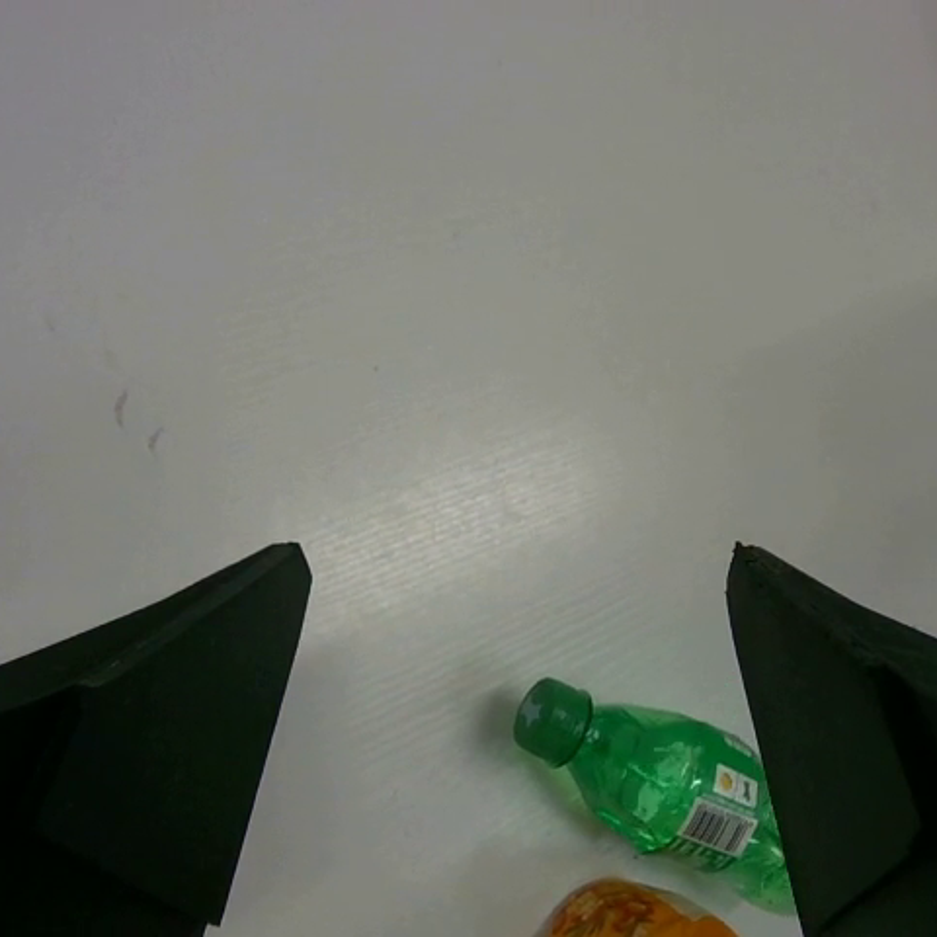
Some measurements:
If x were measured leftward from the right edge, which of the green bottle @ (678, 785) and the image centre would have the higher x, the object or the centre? The centre.
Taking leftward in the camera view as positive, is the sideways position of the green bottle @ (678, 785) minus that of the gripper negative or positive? Negative.
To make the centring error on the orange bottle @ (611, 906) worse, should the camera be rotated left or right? Left.
